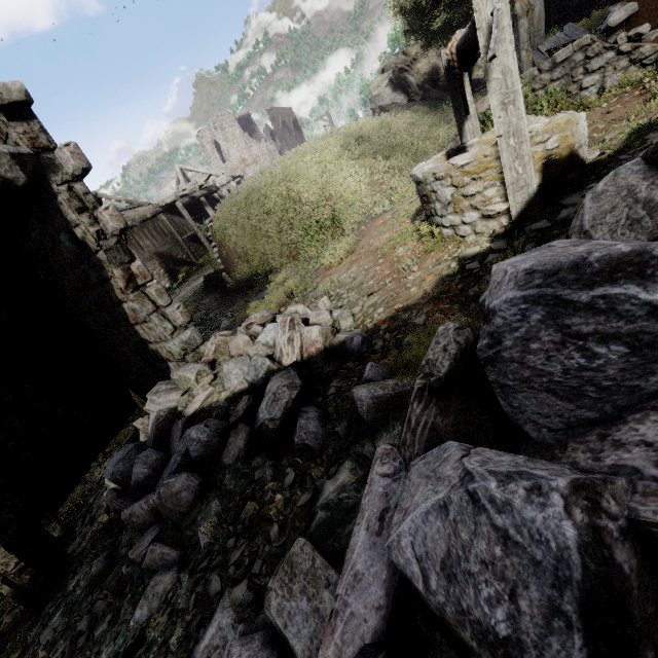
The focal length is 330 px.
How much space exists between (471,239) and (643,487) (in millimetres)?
3684

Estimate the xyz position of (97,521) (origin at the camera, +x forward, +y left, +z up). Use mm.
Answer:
(4711, 3320, -2760)

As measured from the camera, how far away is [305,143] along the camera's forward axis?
14.0m

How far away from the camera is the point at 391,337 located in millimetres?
3482

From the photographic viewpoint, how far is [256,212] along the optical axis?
1206 centimetres

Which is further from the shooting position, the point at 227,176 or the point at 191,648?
the point at 227,176

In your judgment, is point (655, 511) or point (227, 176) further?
point (227, 176)

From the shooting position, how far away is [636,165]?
7.50 ft

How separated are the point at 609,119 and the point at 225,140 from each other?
135 feet

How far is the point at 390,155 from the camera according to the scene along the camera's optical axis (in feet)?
36.2

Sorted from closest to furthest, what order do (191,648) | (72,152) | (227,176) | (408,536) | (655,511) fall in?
(655,511) → (408,536) → (191,648) → (72,152) → (227,176)

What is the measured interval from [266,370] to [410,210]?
14.9ft

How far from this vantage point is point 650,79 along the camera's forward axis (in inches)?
174

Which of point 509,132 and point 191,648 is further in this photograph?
point 509,132

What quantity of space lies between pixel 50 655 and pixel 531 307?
4.98 metres

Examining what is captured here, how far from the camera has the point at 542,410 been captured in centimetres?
127

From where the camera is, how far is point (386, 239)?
231 inches

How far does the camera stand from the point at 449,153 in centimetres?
498

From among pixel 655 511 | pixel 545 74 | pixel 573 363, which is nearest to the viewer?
pixel 655 511

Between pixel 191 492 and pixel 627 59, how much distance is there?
8.05 metres

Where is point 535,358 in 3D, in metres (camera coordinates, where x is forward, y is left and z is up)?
(1.29, -0.81, -0.12)

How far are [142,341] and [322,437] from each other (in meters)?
4.67

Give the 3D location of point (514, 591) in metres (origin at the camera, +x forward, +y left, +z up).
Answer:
(0.89, -0.50, -0.71)
